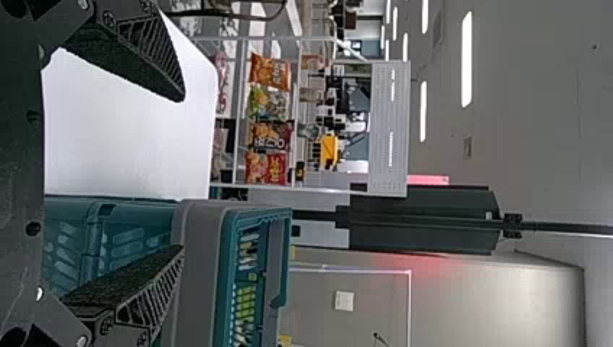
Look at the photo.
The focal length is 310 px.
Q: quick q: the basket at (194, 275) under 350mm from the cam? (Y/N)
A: Y
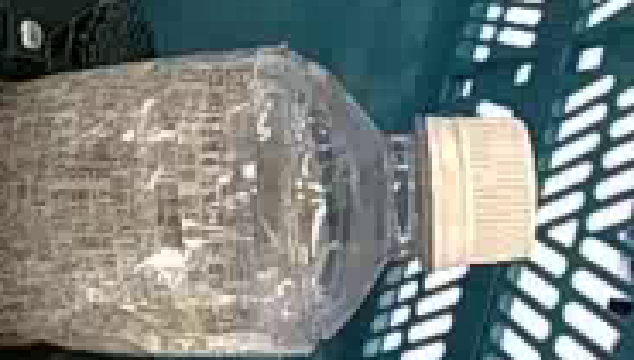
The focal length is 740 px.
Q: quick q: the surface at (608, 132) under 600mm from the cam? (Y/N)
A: Y
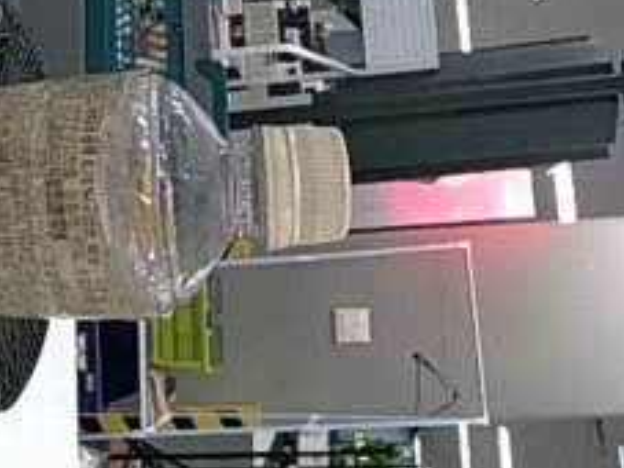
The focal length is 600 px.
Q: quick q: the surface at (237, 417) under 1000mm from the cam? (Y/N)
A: N
